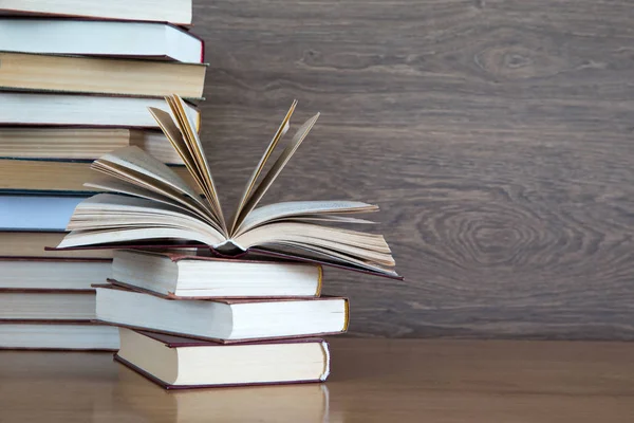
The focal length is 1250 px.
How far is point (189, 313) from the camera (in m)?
0.993
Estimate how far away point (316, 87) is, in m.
1.309
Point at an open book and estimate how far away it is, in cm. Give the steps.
Location: (200, 209)
Opposite edges: (86, 184), (387, 244)
Apparent size = √((387 − 86)² + (244 − 184)²) = 307 px
Physical size ≈ 24.8 cm
Depth = focal length × physical size ÷ apparent size = 1250 × 24.8 ÷ 307 = 101.0 cm
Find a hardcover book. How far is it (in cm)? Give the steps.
Location: (223, 314)
Opposite edges: (96, 310), (348, 320)
Apparent size = √((348 − 96)² + (320 − 310)²) = 252 px
Physical size ≈ 20.2 cm
Depth = focal length × physical size ÷ apparent size = 1250 × 20.2 ÷ 252 = 100.2 cm
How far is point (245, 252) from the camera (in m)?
1.005
